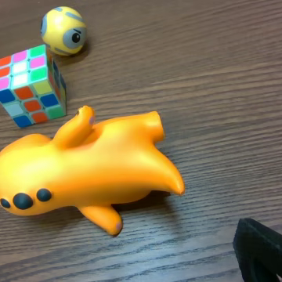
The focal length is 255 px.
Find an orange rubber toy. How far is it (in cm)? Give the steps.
Pixel: (81, 172)
Edges: (14, 214), (163, 138)
Size in the image = sqrt((163 - 14)^2 + (214 - 138)^2) = 167 px
Actual size ≈ 12.1 cm
Depth = focal length * actual size / size in the image = 255 * 12.1 / 167 = 18.5 cm
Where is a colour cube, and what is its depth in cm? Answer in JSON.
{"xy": [29, 84], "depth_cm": 24.0}
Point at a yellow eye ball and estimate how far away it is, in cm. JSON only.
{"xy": [64, 30], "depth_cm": 30.2}
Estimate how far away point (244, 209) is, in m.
0.19
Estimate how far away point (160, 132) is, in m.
0.18
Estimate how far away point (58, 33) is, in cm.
30.3
